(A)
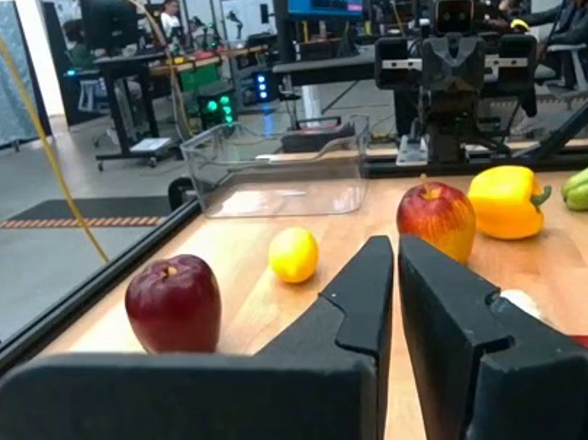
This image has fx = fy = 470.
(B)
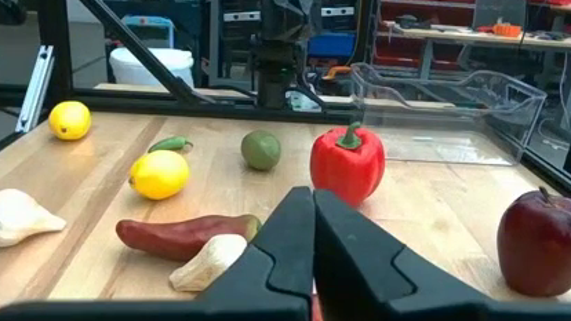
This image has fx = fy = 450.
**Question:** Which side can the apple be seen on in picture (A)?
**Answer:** left

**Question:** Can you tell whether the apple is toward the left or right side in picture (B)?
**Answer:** right

